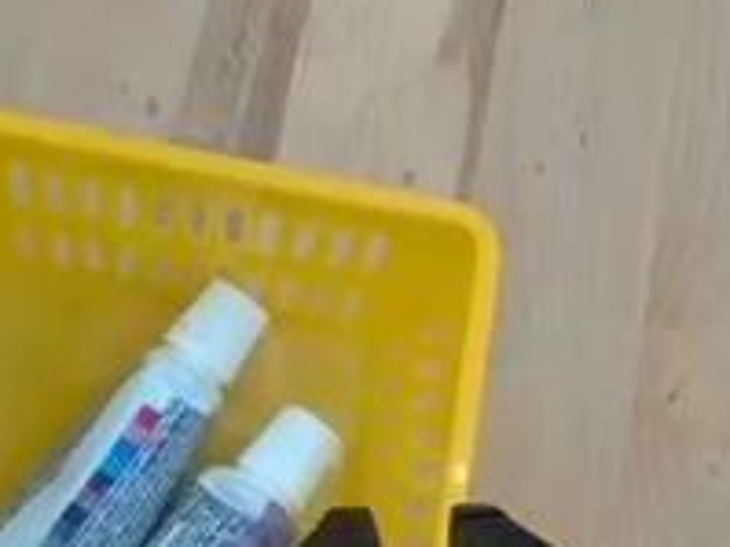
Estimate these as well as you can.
Q1. What's the camera's distance to pixel (203, 464)?
(A) 11.7 cm (B) 8.0 cm (C) 17.2 cm (D) 25.1 cm
A1. (D) 25.1 cm

Q2. Is the camera closer to pixel (221, 244) than to pixel (632, 280)?
(A) Yes (B) No
A2. (A) Yes

Q3. Camera-to-pixel (23, 288) range?
(A) 38.6 cm (B) 25.8 cm (C) 17.3 cm
A3. (B) 25.8 cm

Q4. Along the viewing direction, how far away is pixel (684, 211)?
(A) 45.6 cm (B) 70.4 cm (C) 19.1 cm (D) 29.5 cm
A4. (D) 29.5 cm

Q5. depth from camera for pixel (1, 453)
(A) 47.4 cm (B) 25.0 cm
A5. (B) 25.0 cm

Q6. Estimate how far from the lens pixel (31, 189) is.
(A) 22.9 cm (B) 33.1 cm
A6. (A) 22.9 cm

Q7. What is the Euclidean distance between pixel (23, 288) and pixel (203, 464)?
(A) 30.1 cm (B) 5.6 cm (C) 17.2 cm (D) 9.8 cm
A7. (B) 5.6 cm

